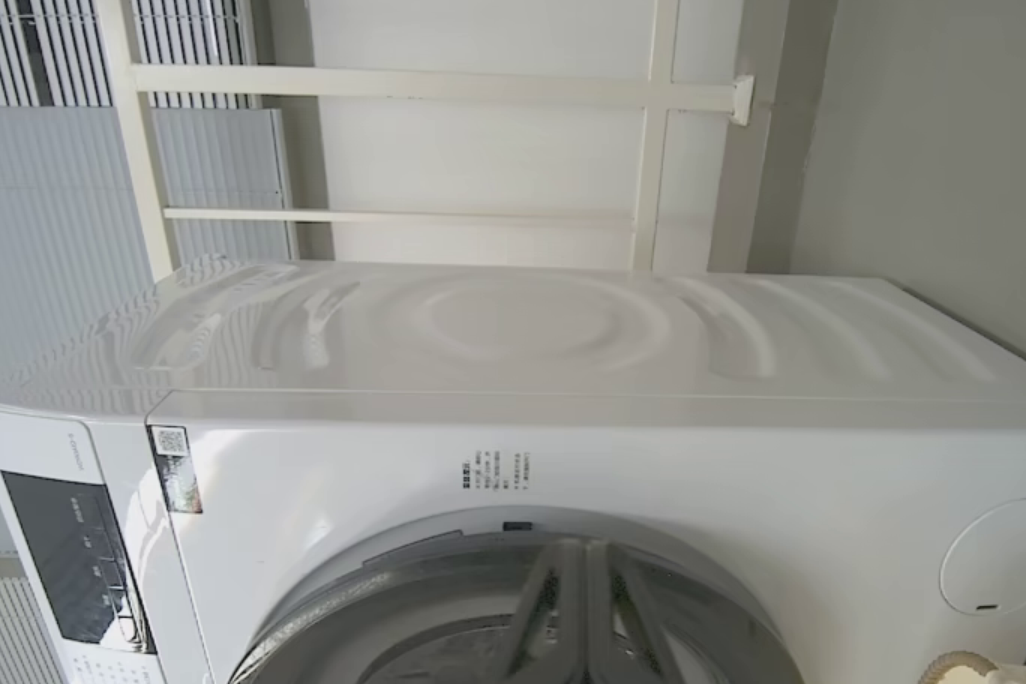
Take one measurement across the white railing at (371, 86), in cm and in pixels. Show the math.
Actual span: about 90.8 cm
Edges: (112, 91), (752, 79)
Span in pixels = sqrt((752 - 112)^2 + (91 - 79)^2) = 640 px
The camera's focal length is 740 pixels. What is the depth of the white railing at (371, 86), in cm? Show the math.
Distance = focal length * actual span / span in pixels = 740 * 90.8 / 640 = 105.0 cm
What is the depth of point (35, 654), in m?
1.620
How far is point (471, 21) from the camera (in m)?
1.085
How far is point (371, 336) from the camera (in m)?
0.583
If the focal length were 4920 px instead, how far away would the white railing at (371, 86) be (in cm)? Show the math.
Distance = focal length * actual span / span in pixels = 4920 * 90.8 / 640 = 698.0 cm
